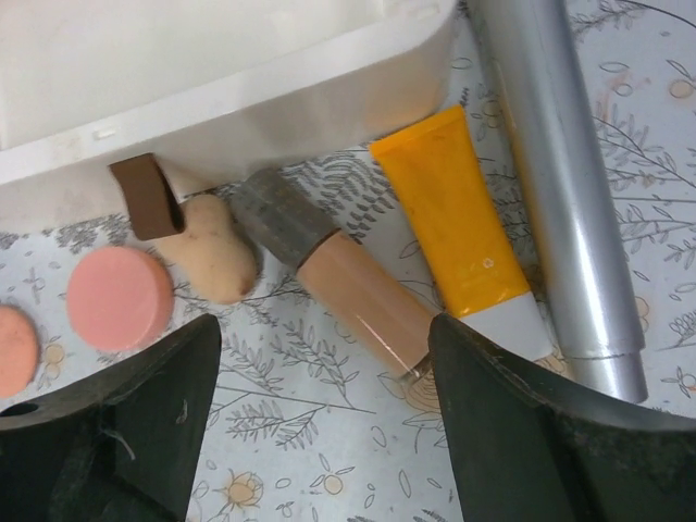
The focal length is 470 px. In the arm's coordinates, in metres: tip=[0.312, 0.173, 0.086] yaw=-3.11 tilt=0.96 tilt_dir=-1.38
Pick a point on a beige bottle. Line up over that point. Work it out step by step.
Beige bottle: pixel (343, 276)
Going straight down, the gripper lands at: (354, 316)
Error right in the image ≈ -0.004 m
Error up in the image ≈ 0.017 m
Image right, in the arm's axes = (cos(yaw), sin(yaw)) = (cos(-3.11), sin(-3.11)) = (-1.000, -0.032)
Image up, in the arm's axes = (-sin(yaw), cos(yaw)) = (0.032, -1.000)
Move = error right × image right + error up × image up = -0.004 × (-1.000, -0.032) + 0.017 × (0.032, -1.000) = (0.005, -0.017) m
Target = tip + move = (0.312, 0.173) + (0.005, -0.017) = (0.317, 0.156) m
Distance to move = √(0.005² + (-0.017)²) = 0.018 m
Lined up already (within 0.02 m)? 0.018 < 0.02, so yes
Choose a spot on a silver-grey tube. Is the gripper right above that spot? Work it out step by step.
Silver-grey tube: pixel (537, 70)
Going straight down, the gripper lands at: (354, 316)
Error right in the image ≈ 0.076 m
Error up in the image ≈ 0.097 m
Image right, in the arm's axes = (cos(yaw), sin(yaw)) = (cos(-3.11), sin(-3.11)) = (-1.000, -0.032)
Image up, in the arm's axes = (-sin(yaw), cos(yaw)) = (0.032, -1.000)
Move = error right × image right + error up × image up = 0.076 × (-1.000, -0.032) + 0.097 × (0.032, -1.000) = (-0.073, -0.099) m
Target = tip + move = (0.312, 0.173) + (-0.073, -0.099) = (0.239, 0.074) m
Distance to move = √((-0.073)² + (-0.099)²) = 0.123 m
Lined up (within 0.02 m)? 0.123 ≥ 0.02, so no
